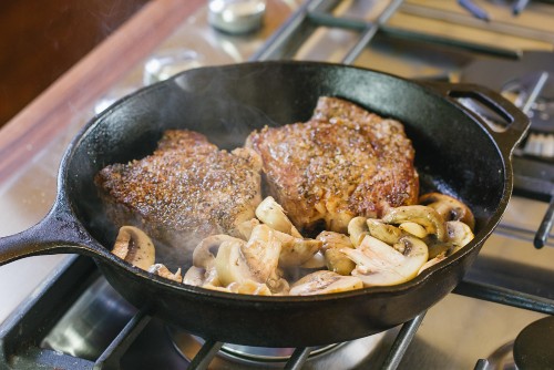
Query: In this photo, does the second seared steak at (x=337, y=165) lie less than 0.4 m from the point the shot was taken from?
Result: No
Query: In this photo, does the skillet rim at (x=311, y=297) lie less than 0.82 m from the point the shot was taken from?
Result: Yes
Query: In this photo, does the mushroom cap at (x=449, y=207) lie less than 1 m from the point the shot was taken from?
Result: Yes
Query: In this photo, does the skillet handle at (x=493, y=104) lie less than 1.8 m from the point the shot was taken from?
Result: Yes
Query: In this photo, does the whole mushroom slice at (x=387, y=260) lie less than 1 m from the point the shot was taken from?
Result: Yes
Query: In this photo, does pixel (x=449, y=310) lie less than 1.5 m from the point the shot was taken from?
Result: Yes
